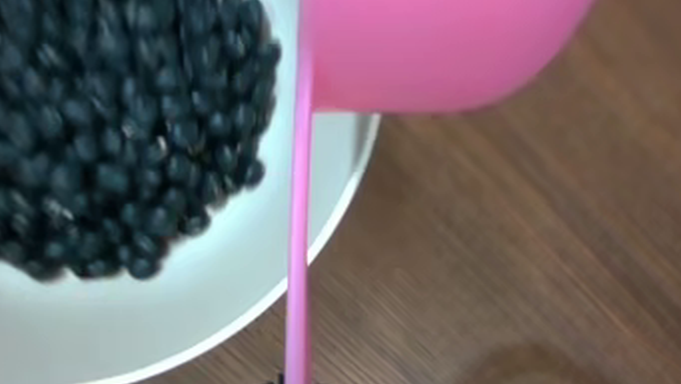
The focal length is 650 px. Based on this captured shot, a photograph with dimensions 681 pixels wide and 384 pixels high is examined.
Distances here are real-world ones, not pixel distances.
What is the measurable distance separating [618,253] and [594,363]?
5.2cm

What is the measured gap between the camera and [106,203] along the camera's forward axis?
0.643 feet

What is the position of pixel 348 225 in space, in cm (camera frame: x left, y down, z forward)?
(-0.3, 1.4, 27.4)

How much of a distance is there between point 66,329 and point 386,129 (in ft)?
0.502

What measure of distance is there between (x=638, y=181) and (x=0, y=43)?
0.898ft

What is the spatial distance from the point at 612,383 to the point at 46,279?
254mm

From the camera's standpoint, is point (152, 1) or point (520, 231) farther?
point (520, 231)

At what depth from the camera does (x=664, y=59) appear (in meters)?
0.313

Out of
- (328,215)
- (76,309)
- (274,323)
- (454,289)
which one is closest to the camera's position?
(328,215)

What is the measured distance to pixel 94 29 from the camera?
18.6 centimetres

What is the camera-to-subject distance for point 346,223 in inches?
10.76

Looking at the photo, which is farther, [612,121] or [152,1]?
[612,121]

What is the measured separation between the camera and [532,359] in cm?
30.0

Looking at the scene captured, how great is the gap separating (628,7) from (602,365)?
16.6 centimetres

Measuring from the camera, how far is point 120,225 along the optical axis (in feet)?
0.653

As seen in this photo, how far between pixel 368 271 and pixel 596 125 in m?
0.126

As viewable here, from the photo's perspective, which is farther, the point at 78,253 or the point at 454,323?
the point at 454,323

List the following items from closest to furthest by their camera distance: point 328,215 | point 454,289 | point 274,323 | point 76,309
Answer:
1. point 328,215
2. point 76,309
3. point 274,323
4. point 454,289

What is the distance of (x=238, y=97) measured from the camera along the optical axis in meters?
0.207

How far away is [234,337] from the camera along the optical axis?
0.859 feet

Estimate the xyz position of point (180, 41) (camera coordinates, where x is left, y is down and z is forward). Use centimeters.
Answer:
(5.0, -4.7, 19.7)

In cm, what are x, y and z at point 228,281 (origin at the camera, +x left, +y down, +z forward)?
(3.2, 2.5, 18.3)

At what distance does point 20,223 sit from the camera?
188 mm
